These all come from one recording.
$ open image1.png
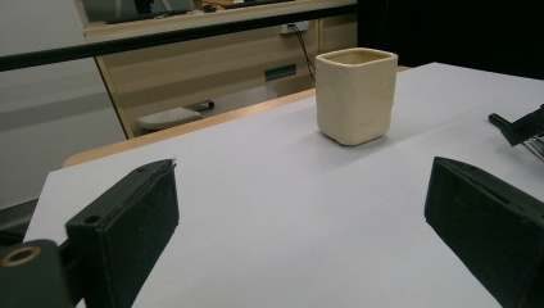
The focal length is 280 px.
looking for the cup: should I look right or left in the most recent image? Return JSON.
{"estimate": "right"}
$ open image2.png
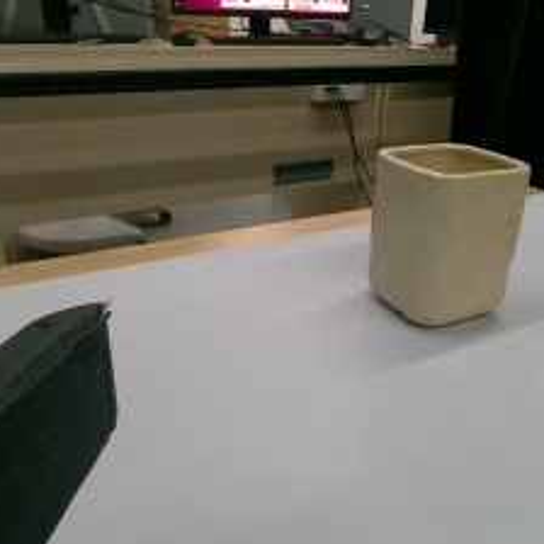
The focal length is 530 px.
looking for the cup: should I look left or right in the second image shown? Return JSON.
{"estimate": "right"}
